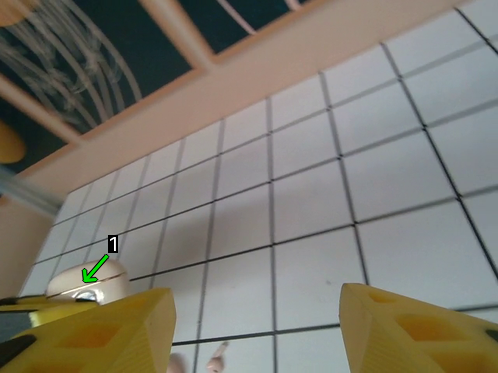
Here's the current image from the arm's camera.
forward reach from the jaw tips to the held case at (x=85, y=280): 3.6 in
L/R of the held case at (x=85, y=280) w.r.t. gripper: Left
